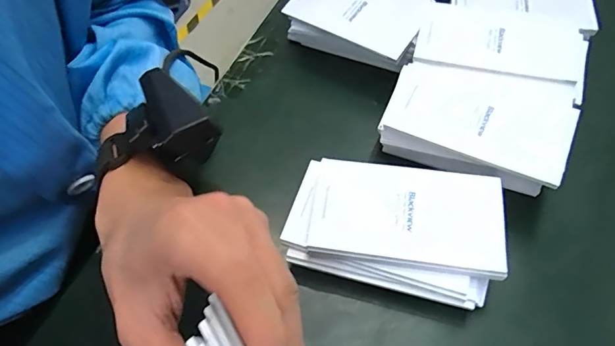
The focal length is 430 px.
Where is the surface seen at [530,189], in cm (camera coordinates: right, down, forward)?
(16.7, 1.3, 32.2)

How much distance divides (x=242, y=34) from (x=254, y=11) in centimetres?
9.4

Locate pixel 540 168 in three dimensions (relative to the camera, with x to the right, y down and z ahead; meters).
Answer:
(0.169, -0.004, 0.312)

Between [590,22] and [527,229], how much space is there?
20.7 centimetres

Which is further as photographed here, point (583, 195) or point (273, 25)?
point (273, 25)

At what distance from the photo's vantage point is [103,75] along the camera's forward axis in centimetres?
29.2

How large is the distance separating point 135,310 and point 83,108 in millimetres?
161

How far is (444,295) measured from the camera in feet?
0.865

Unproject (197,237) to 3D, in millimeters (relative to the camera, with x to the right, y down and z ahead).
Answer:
(-46, 27, 179)

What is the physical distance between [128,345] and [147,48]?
0.211m

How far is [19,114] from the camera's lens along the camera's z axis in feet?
0.746

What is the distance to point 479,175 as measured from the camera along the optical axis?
0.289 metres

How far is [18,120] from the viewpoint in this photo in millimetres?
227

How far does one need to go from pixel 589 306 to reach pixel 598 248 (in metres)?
0.044

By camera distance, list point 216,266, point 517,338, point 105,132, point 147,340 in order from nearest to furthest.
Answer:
1. point 216,266
2. point 147,340
3. point 517,338
4. point 105,132

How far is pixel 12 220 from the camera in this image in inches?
9.96

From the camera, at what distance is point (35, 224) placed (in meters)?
0.269

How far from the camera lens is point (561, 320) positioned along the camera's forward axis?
272mm

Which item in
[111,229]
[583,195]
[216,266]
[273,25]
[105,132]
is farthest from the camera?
[273,25]

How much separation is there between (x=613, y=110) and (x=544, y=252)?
0.174m

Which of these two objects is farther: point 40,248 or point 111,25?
point 111,25

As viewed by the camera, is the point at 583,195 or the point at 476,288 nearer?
the point at 476,288

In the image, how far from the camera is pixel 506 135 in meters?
0.317
